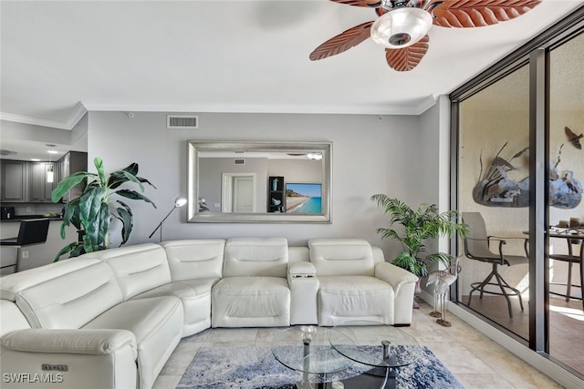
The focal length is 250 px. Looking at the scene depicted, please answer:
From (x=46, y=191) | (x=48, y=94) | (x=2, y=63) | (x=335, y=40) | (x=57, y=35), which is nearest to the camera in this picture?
(x=335, y=40)

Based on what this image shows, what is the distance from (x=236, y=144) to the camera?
11.4 feet

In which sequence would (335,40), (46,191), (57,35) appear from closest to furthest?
(335,40) → (57,35) → (46,191)

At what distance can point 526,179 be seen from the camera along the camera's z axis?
230cm

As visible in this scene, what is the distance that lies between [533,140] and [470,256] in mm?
1386

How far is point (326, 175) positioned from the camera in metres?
3.53

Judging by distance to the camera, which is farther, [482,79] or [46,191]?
[46,191]

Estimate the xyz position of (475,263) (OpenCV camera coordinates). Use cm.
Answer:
(211, 80, 287)

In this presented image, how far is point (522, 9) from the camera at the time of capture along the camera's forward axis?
4.19ft

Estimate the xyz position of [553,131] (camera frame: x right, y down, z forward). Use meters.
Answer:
(2.14, -0.52, 2.04)

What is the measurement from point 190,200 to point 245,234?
2.95 feet

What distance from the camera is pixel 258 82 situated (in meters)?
2.77

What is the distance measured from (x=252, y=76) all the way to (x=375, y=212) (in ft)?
7.86

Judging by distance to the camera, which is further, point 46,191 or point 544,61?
point 46,191

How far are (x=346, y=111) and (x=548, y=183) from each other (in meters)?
2.26

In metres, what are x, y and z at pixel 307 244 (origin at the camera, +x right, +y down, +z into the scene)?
(0.21, 0.72, 3.56)

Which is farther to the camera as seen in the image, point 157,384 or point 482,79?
point 482,79

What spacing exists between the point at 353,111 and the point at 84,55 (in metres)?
3.02

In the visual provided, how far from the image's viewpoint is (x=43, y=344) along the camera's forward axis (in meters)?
1.31

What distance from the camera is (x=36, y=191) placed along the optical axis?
5438 mm

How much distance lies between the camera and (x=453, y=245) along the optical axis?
10.2 feet

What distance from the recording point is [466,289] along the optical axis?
117 inches

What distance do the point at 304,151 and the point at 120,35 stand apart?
2287 millimetres
